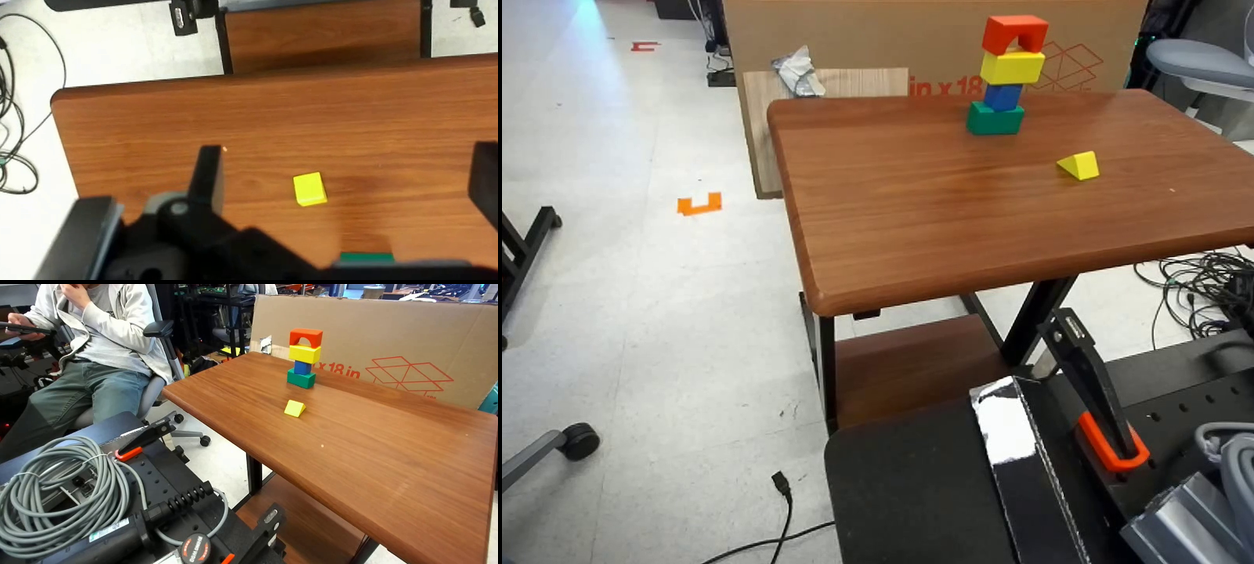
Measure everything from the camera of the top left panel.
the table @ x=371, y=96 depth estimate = 0.46 m
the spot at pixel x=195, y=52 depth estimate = 1.34 m
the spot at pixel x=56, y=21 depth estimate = 1.39 m
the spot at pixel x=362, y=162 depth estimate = 0.49 m
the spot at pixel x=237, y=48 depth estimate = 1.18 m
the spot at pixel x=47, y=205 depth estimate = 1.70 m
